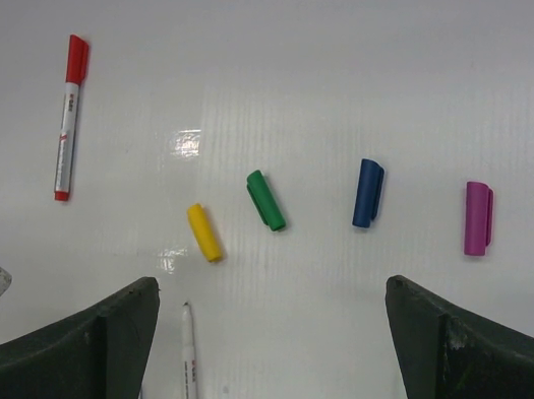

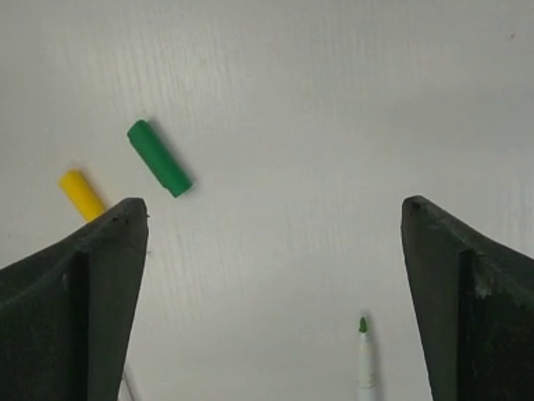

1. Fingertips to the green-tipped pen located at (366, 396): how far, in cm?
17.1 cm
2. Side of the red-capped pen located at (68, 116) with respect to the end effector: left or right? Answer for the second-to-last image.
Left
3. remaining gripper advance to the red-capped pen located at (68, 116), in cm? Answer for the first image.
21.0 cm
